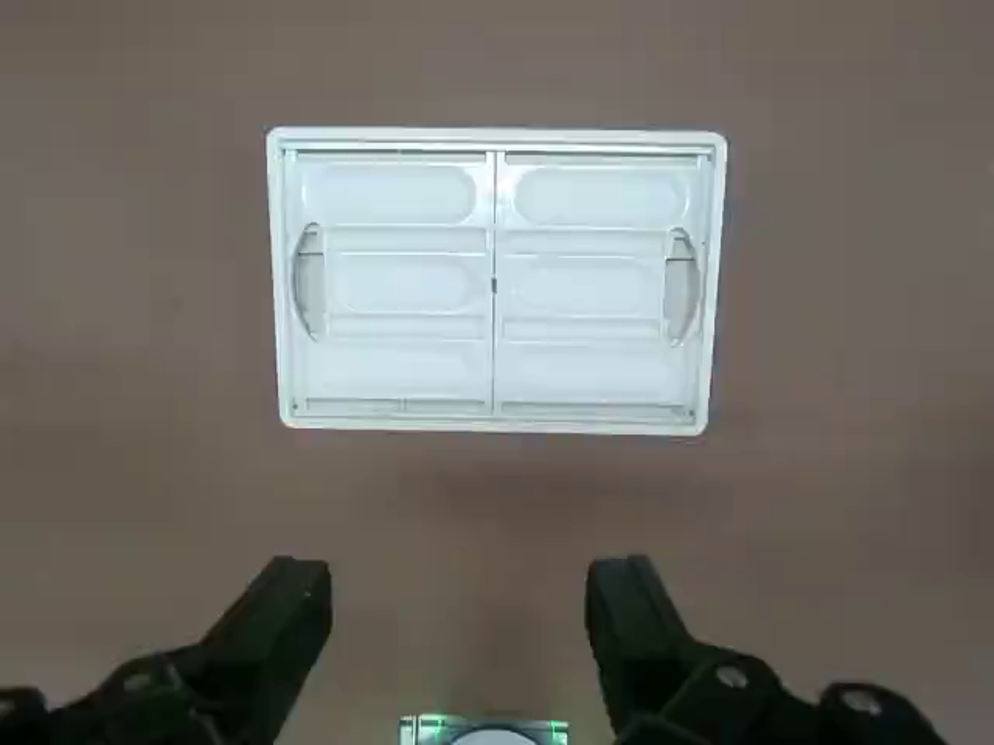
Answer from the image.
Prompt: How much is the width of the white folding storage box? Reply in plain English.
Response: The white folding storage box: about 28.0 centimeters.

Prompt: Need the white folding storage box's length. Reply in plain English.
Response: I'd guess 41.9 centimeters.

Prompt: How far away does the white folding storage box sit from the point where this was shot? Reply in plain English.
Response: 57.3 centimeters from the camera.

